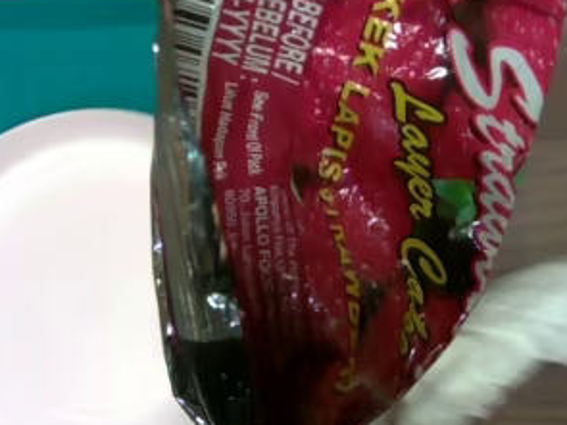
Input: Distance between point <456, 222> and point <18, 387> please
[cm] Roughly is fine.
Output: about 26cm
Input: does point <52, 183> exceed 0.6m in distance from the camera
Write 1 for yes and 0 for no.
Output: 0
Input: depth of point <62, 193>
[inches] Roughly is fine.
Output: about 12in
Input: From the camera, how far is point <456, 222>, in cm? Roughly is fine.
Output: about 9cm
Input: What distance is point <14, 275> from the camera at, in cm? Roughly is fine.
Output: about 30cm
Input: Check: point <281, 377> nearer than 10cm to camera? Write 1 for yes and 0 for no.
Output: 1
